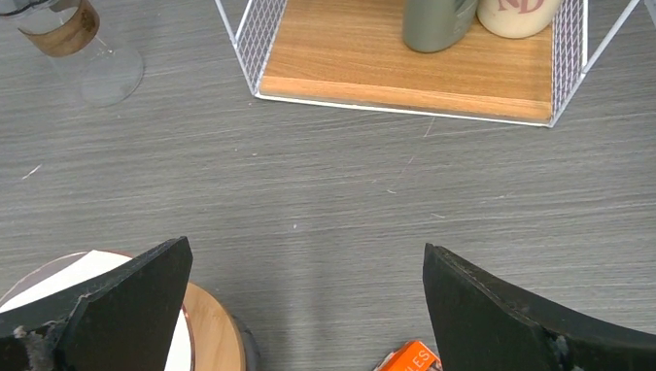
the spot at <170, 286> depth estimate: 0.13 metres
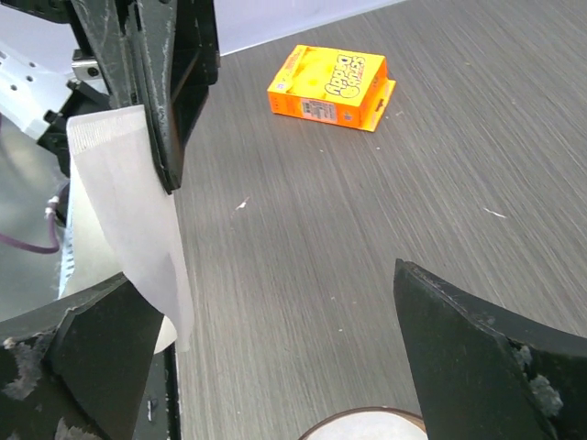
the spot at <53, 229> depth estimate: 0.53 metres
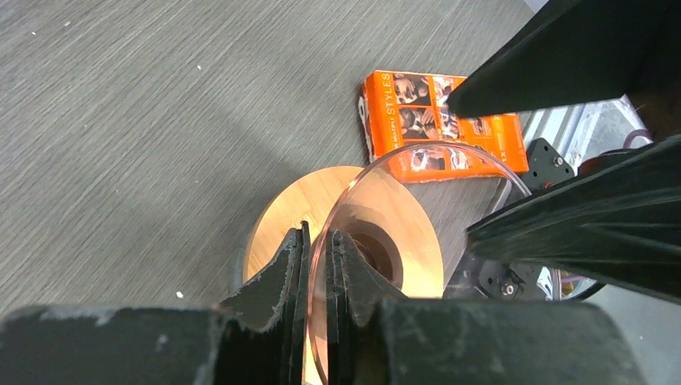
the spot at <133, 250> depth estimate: 0.26 metres
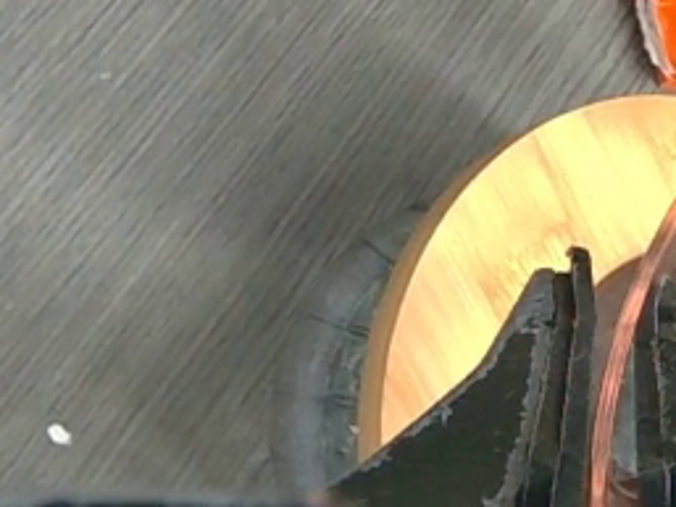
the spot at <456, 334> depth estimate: 0.19 metres
